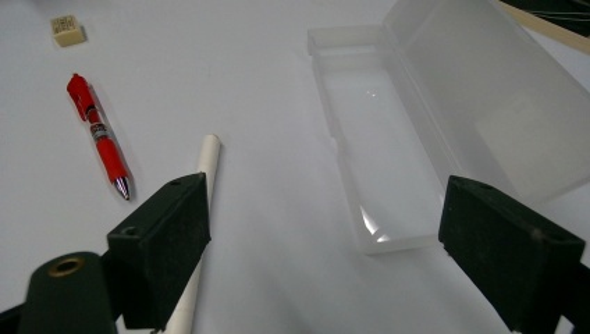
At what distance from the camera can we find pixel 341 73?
276mm

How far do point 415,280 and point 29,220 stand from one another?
24.1cm

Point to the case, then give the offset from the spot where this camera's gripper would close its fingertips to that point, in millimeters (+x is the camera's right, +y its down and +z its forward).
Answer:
(418, 125), offset (88, -39, 124)

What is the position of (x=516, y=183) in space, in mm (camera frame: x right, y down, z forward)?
(121, 9, 164)

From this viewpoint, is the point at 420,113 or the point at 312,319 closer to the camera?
the point at 312,319

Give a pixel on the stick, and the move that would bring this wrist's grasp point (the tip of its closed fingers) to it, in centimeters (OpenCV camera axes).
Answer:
(210, 159), offset (-6.8, -1.2, 10.1)

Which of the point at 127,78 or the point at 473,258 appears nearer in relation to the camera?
the point at 473,258

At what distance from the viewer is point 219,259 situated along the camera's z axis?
178 millimetres

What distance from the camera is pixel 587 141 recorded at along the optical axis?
0.459ft

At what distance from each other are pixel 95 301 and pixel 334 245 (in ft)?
0.482

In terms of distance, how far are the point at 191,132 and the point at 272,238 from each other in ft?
0.355

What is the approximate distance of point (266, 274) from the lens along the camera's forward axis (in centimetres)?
17.3

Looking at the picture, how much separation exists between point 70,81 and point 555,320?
329 millimetres

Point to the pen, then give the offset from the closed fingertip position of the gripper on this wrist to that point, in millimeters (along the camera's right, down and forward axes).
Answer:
(102,142), offset (-147, -24, 103)

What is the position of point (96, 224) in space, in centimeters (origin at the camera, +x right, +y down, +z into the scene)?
(-12.6, 3.7, 19.1)

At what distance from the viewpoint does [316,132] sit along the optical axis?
0.234m

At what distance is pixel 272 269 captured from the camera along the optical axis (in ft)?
0.575

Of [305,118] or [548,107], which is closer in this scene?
[548,107]

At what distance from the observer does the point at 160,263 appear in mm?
68

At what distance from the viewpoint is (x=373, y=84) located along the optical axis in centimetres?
26.7
